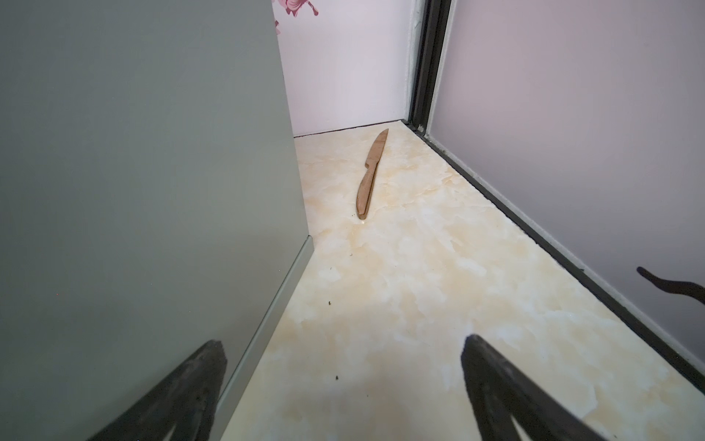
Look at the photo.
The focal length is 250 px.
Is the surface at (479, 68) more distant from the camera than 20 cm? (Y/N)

Y

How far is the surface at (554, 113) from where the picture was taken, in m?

0.274 m

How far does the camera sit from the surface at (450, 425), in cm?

14.6 cm

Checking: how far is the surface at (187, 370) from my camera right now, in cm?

7.5 cm

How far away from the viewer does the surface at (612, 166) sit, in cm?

23.5 cm

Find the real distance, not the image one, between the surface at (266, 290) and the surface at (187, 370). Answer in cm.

9.9 cm

